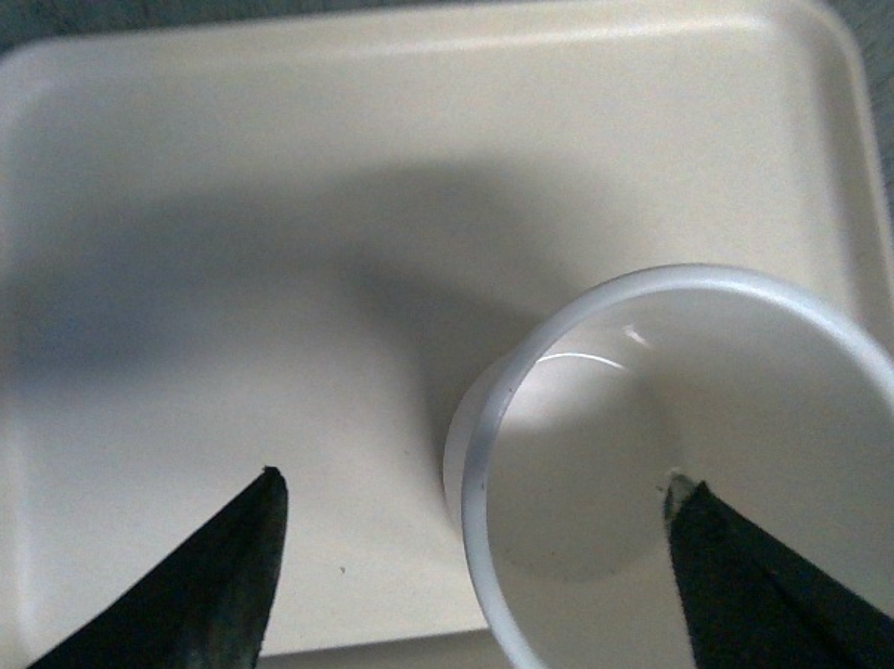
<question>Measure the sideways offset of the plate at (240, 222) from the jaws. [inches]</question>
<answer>left: 2.6 inches</answer>
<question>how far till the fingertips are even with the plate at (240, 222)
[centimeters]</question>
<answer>11.0 centimeters</answer>
